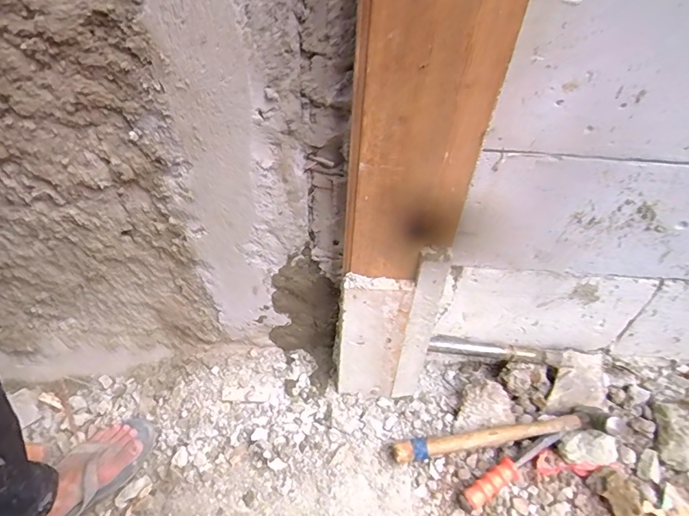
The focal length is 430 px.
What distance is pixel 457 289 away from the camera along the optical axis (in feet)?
2.26

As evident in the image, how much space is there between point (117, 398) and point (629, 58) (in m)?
0.91

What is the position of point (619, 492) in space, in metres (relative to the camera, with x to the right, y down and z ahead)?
(0.395, 0.336, 0.618)

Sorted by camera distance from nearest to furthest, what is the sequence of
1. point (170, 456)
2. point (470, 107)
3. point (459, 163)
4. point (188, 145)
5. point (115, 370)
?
point (470, 107)
point (459, 163)
point (188, 145)
point (170, 456)
point (115, 370)

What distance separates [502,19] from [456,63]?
0.155ft

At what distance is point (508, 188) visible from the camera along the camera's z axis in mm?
547

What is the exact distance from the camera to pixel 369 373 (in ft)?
2.26

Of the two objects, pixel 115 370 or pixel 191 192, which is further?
pixel 115 370

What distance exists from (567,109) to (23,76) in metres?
0.60

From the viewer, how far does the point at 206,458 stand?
70.2cm

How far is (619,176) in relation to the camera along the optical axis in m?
0.52

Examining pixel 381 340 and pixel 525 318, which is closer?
pixel 381 340

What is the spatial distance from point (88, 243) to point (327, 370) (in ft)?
1.42

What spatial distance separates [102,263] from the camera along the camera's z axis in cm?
67.3

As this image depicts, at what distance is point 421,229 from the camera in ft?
1.66

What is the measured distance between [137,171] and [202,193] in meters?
0.08

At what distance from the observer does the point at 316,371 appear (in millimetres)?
767

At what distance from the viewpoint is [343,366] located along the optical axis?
67.7cm

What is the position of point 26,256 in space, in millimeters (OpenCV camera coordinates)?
(-498, -2, 674)

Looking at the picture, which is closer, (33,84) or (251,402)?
(33,84)

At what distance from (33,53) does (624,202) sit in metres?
0.70

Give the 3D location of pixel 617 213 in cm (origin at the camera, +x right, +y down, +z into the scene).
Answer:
(35.3, -5.8, 55.6)

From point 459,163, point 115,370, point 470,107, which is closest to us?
point 470,107
